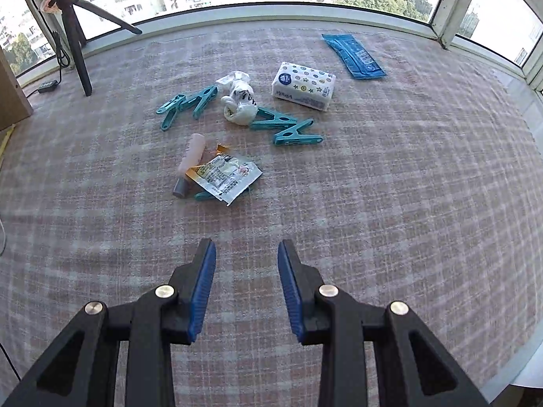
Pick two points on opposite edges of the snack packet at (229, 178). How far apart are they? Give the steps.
Actual size ≈ 4.6 cm
Edges: (211, 160), (242, 192)
Apparent size = sqrt((242 - 211)^2 + (192 - 160)^2) = 45 px
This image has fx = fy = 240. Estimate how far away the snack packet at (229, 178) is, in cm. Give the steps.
Depth = focal length * actual size / apparent size = 240 * 4.6 / 45 = 24.5 cm
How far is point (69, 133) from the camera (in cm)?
30.3
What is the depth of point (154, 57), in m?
0.36
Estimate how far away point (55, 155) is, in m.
0.29
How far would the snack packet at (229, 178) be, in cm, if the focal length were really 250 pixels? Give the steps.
Depth = focal length * actual size / apparent size = 250 * 4.6 / 45 = 25.6 cm
